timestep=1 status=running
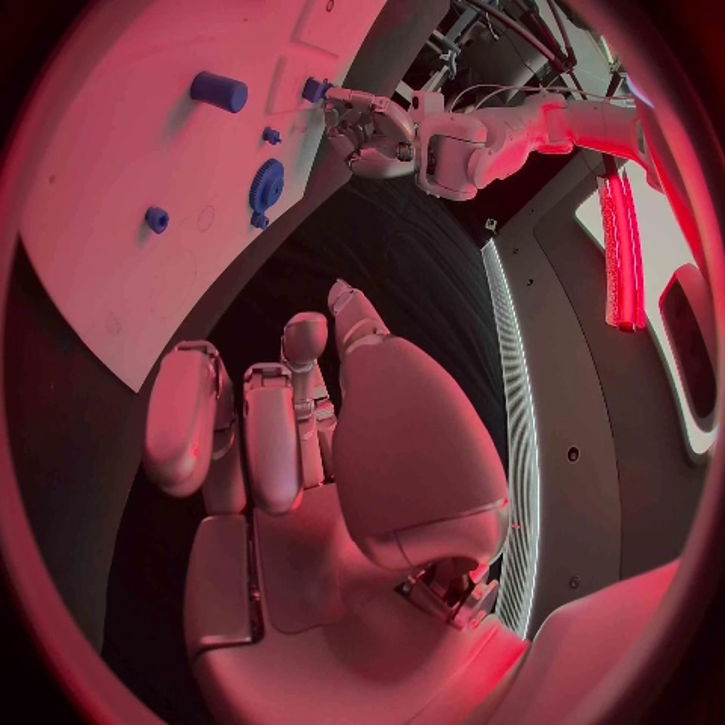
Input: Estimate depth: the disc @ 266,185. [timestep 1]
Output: 20.7 centimetres
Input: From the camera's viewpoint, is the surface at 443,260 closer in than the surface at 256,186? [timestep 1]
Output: No
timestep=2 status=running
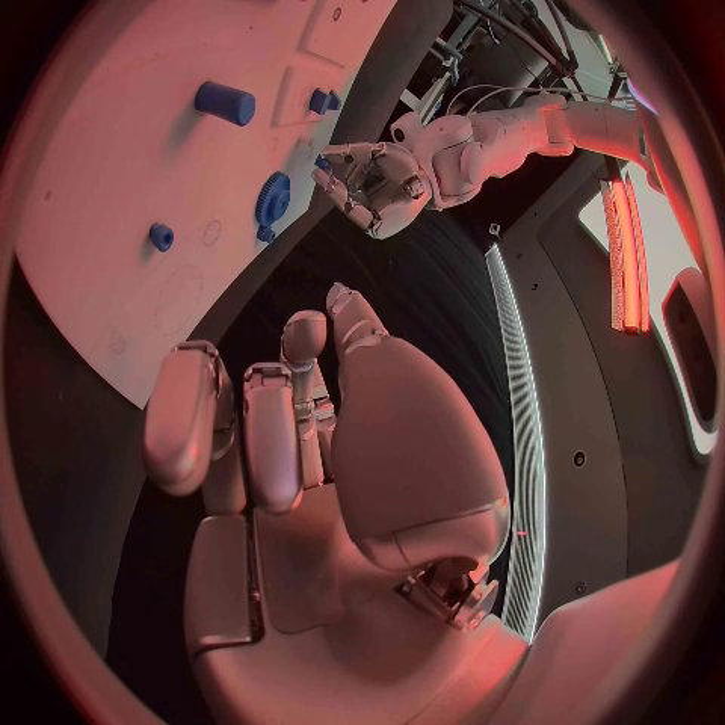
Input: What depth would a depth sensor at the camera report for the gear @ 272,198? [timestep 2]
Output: 21.1 centimetres
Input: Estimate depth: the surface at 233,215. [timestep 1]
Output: 19.5 centimetres
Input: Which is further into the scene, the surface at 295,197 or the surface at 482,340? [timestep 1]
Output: The surface at 482,340
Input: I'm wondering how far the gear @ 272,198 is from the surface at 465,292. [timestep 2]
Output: 189.9 centimetres
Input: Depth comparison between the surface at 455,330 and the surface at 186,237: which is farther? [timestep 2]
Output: The surface at 455,330
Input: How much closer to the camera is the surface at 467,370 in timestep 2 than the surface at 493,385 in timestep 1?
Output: 21.8 centimetres
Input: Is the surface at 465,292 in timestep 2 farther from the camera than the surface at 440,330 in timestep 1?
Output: Yes
